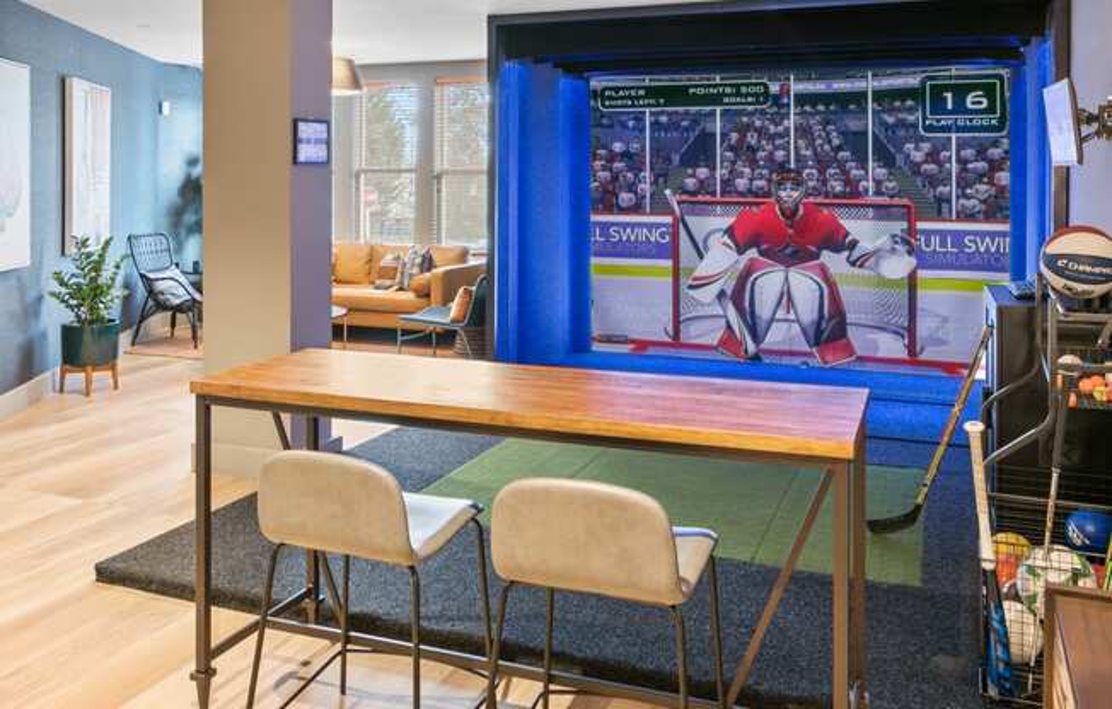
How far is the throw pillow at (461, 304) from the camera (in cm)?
835.2
